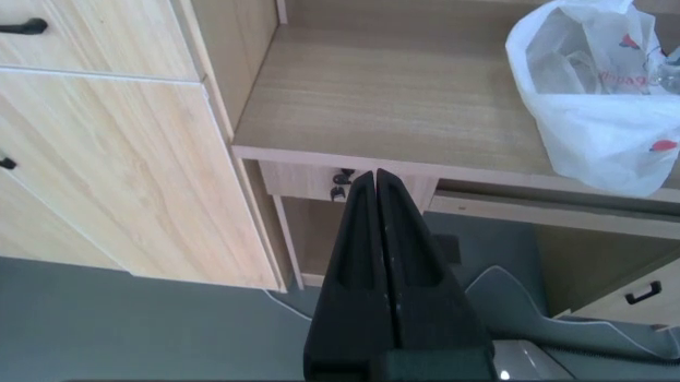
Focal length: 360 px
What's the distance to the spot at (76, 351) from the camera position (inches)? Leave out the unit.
37.0
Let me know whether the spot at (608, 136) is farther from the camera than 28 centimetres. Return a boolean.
True
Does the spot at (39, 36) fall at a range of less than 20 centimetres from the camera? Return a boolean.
False
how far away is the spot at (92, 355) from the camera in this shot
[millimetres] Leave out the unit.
937
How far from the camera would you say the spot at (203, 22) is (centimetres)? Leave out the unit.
37.6
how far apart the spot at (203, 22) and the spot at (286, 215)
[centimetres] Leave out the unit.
38.9
